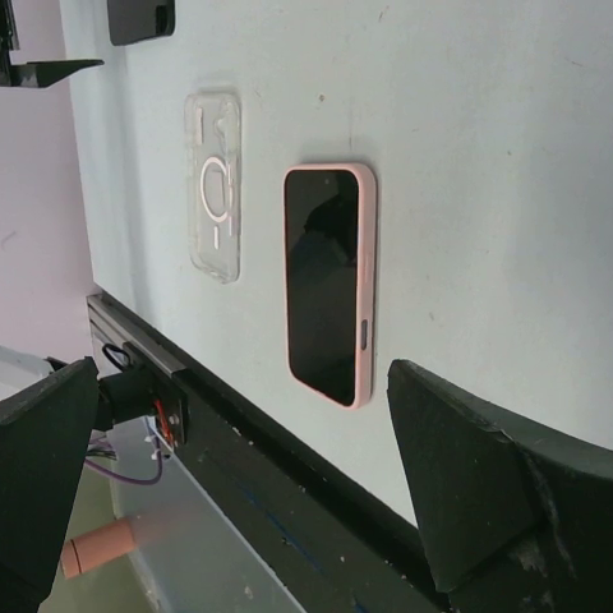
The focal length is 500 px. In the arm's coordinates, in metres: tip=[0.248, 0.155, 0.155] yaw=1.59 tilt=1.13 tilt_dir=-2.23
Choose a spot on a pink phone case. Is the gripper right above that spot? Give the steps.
Pink phone case: pixel (367, 184)
Where the gripper would land: (514, 301)
Offset right in the image ≈ -0.084 m
Offset up in the image ≈ 0.047 m
Image right, in the arm's axes = (cos(yaw), sin(yaw)) = (cos(1.59), sin(1.59)) = (-0.019, 1.000)
Image up, in the arm's axes = (-sin(yaw), cos(yaw)) = (-1.000, -0.019)
Move = offset right · image right + offset up · image up = -0.084 · (-0.019, 1.000) + 0.047 · (-1.000, -0.019) = (-0.045, -0.085) m
Target = tip + move = (0.248, 0.155) + (-0.045, -0.085) = (0.203, 0.070) m
Distance to move = √((-0.045)² + (-0.085)²) = 0.096 m
Lined up (within 0.02 m)? 0.096 ≥ 0.02, so no
